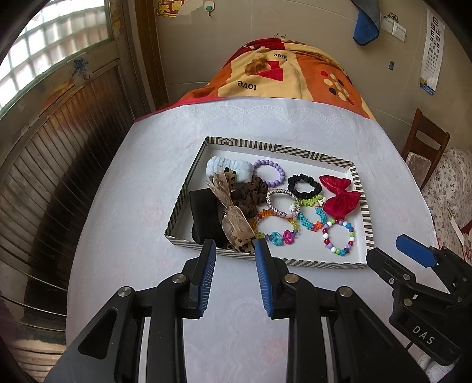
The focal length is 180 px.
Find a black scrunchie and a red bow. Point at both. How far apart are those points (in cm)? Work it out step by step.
Black scrunchie: pixel (300, 194), depth ≈ 31.0 cm
Red bow: pixel (345, 202), depth ≈ 28.7 cm
Gap across the image ≈ 8.4 cm
Depth gap = 31.0 - 28.7 = 2.3 cm
Straight-line distance = sqrt(gap across the image^2 + depth gap^2) = sqrt(8.4^2 + 2.3^2) = 8.7 cm
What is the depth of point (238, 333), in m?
0.20
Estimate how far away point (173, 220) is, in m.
0.26
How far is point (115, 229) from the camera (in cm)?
27.7
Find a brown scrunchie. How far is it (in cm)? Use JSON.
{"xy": [246, 197], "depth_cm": 30.1}
